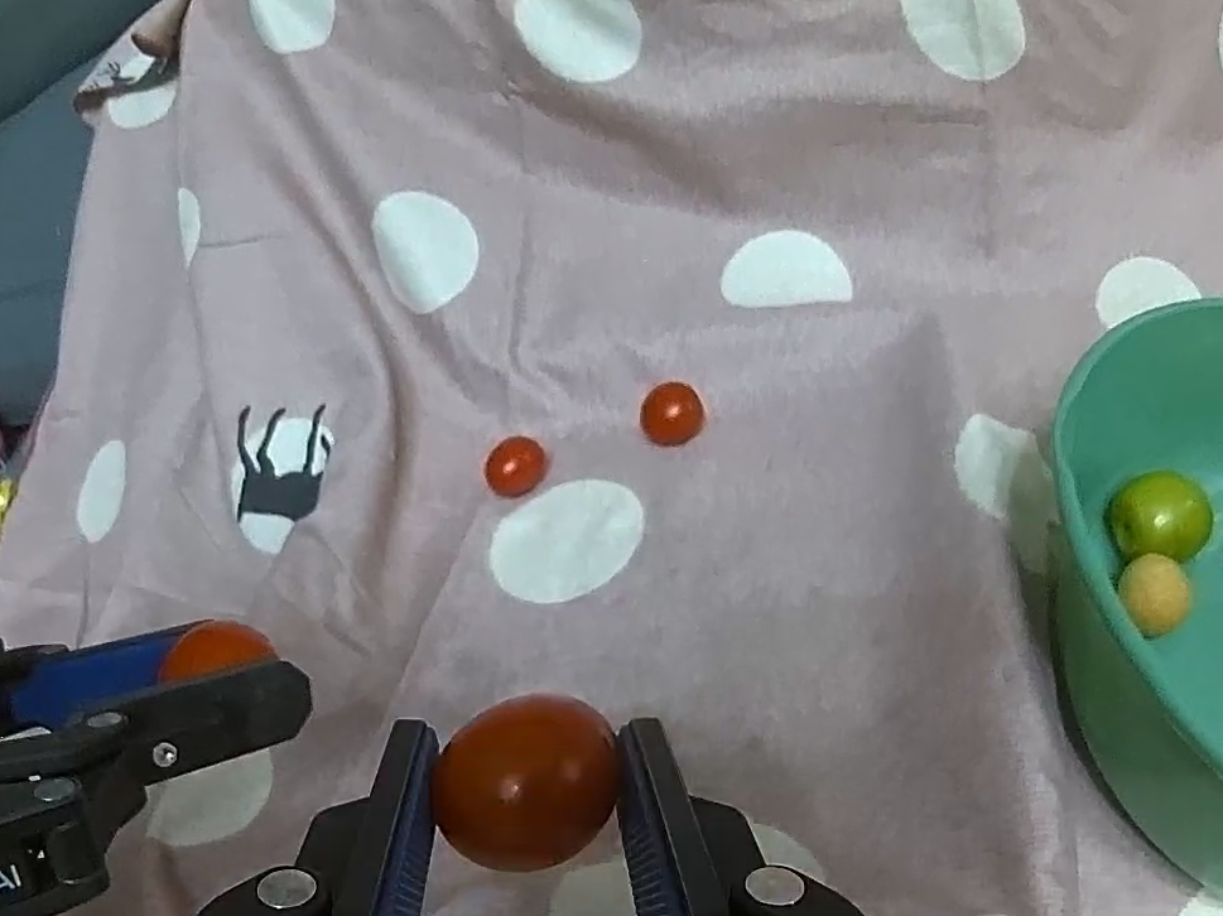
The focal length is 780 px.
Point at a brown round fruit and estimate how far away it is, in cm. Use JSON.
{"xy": [528, 777], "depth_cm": 10.3}
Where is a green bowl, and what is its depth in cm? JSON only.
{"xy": [1179, 698], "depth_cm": 11.3}
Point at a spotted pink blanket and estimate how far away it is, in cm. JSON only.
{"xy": [815, 54], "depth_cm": 31.1}
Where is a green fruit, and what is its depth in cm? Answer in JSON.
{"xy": [1159, 510], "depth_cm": 19.4}
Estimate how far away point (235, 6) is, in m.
0.396
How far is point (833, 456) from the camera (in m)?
0.296
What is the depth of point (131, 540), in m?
0.427
